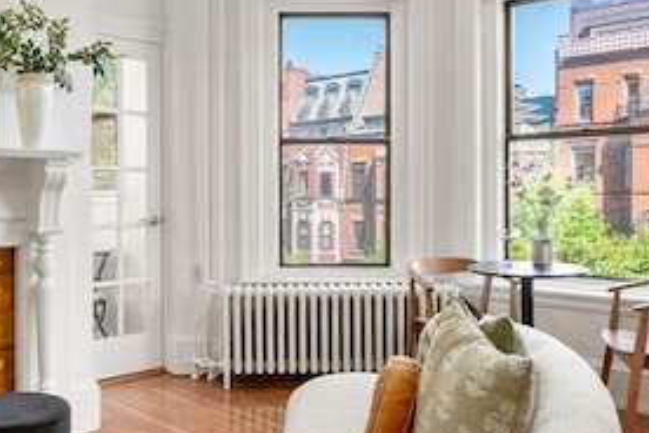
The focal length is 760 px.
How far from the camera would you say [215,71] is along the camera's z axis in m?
4.62

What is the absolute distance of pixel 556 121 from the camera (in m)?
4.52

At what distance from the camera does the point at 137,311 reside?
184 inches

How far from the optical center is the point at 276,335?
4.57 m

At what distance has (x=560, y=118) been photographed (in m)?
4.50

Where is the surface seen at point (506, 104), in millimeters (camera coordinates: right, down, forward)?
(1104, -690, 4701)

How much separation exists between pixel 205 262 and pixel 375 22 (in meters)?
1.87

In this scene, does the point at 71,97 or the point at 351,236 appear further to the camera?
the point at 351,236

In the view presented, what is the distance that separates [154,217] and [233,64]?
1.08 meters

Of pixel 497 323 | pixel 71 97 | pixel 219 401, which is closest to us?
pixel 497 323

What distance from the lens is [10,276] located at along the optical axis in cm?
330

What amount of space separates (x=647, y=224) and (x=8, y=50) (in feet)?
11.0

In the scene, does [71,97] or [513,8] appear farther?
[513,8]

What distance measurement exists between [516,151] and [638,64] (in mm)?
834

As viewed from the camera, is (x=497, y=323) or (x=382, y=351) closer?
(x=497, y=323)

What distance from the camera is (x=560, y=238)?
4502 mm

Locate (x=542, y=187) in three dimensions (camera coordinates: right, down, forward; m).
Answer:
(1.27, -0.18, 4.57)

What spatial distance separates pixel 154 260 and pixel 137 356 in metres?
0.60

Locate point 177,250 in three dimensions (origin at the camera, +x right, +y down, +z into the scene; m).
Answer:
(-0.93, 0.21, 4.70)

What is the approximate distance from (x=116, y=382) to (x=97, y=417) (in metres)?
0.85

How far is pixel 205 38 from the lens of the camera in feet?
15.1

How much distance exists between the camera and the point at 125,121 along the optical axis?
454cm

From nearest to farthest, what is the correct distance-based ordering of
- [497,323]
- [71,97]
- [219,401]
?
1. [497,323]
2. [71,97]
3. [219,401]
